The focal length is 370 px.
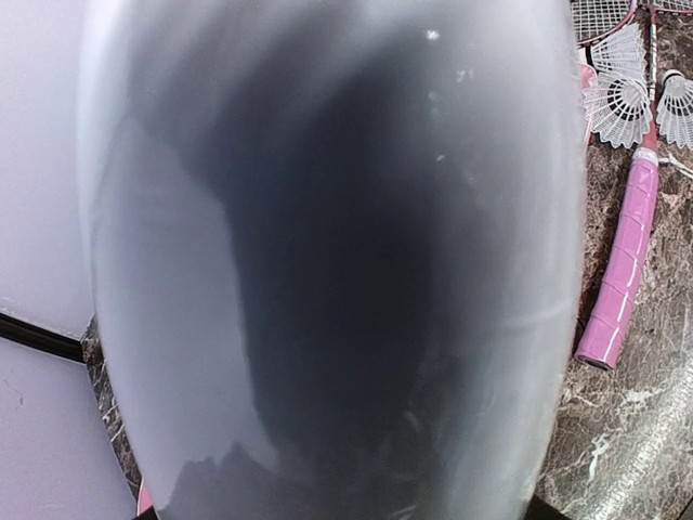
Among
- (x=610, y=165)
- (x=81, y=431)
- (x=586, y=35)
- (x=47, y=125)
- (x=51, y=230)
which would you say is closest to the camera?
(x=610, y=165)

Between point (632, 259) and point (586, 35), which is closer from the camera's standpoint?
point (632, 259)

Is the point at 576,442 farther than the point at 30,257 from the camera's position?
No

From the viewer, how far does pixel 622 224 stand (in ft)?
0.681

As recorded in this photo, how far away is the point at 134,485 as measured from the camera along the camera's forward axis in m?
0.357

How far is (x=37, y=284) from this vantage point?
1.591ft

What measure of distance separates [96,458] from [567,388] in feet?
1.914

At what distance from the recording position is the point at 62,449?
378mm

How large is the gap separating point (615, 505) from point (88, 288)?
2.446 ft

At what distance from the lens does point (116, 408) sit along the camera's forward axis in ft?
1.403

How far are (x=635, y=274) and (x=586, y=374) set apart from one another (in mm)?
74

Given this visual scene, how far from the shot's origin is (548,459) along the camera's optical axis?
0.193 meters

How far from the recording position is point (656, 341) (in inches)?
7.22

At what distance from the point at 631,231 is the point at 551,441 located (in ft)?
0.499

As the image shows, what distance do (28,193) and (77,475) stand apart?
413mm

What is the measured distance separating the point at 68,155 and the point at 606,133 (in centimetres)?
66.3

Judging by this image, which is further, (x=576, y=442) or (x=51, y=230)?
(x=51, y=230)

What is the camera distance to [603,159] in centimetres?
24.8

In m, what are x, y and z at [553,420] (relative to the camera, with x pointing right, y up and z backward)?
(0.143, -0.105, -0.202)

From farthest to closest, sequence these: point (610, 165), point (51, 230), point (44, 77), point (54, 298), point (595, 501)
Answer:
point (54, 298) > point (51, 230) > point (44, 77) > point (610, 165) > point (595, 501)

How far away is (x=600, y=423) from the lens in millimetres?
185

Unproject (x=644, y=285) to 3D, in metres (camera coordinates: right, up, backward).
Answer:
(0.219, -0.017, -0.201)

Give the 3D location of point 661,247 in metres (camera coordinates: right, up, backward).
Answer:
(0.239, 0.010, -0.202)
